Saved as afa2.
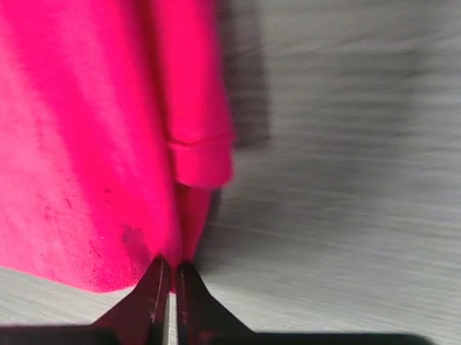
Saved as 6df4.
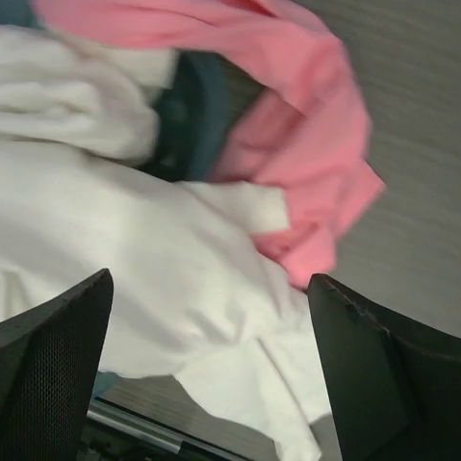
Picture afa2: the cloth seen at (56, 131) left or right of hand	Left
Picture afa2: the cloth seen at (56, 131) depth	5 inches
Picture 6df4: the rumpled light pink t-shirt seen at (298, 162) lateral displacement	Right by 3 inches
